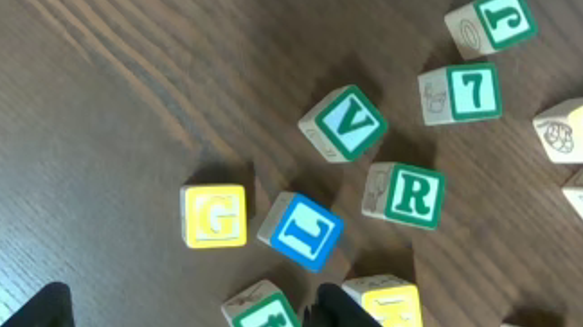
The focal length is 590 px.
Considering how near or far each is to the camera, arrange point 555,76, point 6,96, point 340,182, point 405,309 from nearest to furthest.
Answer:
point 6,96
point 405,309
point 340,182
point 555,76

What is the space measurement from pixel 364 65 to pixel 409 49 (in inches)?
1.17

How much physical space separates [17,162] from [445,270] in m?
0.248

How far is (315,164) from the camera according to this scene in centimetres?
33.9

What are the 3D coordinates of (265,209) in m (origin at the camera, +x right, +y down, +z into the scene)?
(-0.016, 0.025, 0.331)

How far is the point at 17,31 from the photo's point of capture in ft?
0.963

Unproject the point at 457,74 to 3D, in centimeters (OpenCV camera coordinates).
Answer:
(8.7, -4.8, 33.0)

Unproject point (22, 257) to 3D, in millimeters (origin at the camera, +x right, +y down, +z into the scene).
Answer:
(-142, 51, 295)

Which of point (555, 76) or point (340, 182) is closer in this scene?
point (340, 182)

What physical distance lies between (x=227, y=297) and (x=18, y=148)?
0.139m

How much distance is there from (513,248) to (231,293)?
168mm

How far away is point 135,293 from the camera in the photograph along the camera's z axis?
1.022ft

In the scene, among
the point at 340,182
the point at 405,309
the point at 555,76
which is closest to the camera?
the point at 405,309

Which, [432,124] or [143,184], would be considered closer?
[143,184]

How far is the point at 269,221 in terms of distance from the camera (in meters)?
0.317

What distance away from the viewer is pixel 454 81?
0.330 metres

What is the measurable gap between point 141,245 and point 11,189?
0.248ft

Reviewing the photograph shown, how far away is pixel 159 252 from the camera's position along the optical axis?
31.5cm

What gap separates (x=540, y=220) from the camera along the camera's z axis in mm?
377

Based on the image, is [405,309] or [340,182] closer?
[405,309]

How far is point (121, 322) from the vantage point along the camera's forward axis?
0.309m

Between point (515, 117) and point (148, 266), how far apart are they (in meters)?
0.232

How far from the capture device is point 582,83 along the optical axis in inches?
15.21
